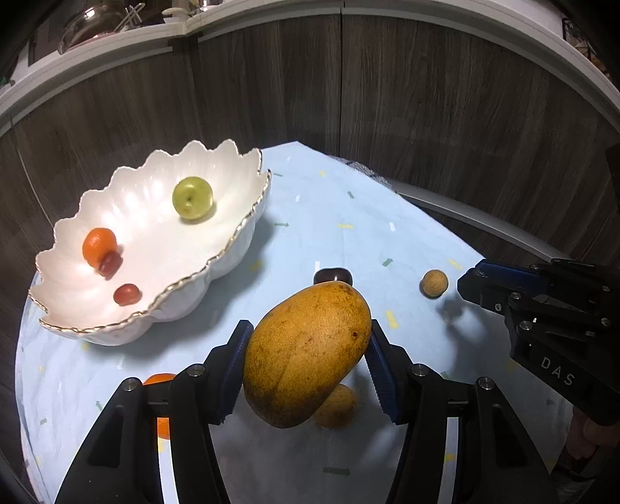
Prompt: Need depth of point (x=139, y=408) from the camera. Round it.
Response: about 5 cm

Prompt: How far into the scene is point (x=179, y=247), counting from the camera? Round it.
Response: about 22 cm

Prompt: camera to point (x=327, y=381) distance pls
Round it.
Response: about 9 cm

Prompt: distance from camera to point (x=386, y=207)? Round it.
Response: about 26 cm

